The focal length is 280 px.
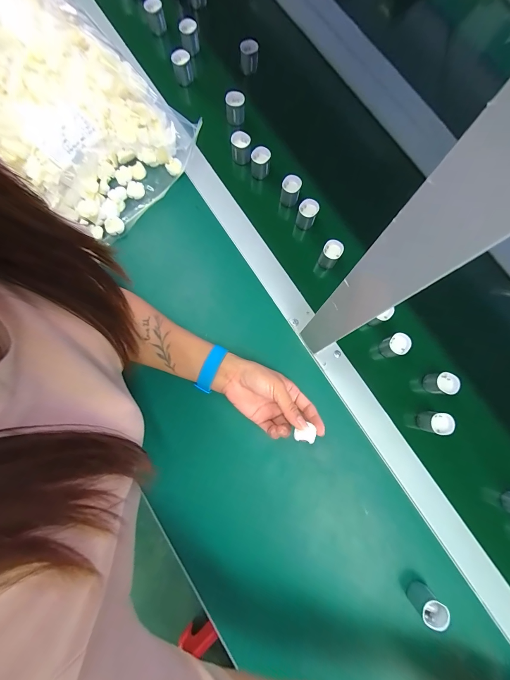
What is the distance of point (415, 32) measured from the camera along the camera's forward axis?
847mm

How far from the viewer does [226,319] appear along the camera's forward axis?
17.05 inches

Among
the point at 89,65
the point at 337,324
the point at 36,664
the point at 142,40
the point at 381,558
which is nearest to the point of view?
the point at 36,664

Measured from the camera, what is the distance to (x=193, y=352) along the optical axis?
0.365 meters

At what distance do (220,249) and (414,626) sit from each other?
0.572m

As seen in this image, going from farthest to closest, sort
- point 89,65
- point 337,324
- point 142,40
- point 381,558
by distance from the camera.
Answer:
point 142,40
point 89,65
point 381,558
point 337,324

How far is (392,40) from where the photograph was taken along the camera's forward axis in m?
0.909

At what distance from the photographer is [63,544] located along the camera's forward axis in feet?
0.554

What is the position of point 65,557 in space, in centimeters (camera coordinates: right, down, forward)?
(-11.1, 12.8, 16.7)

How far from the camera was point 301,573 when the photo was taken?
0.361 meters

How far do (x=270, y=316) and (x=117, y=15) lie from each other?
2.608 ft

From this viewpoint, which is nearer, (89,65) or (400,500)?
(400,500)

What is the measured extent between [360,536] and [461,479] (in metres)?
0.215

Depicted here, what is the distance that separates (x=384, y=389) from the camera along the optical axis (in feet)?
1.571

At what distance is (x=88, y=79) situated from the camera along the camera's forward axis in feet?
1.440

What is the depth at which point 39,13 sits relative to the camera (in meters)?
0.419

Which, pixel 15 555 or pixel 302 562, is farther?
pixel 302 562

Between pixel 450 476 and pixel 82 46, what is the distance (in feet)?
2.886

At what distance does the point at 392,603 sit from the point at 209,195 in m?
0.641

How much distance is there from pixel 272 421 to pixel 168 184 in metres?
0.416

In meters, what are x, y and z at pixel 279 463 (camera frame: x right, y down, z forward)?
(0.033, 0.169, 0.389)

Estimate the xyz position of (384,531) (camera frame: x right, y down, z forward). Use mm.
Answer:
(166, 245, 365)
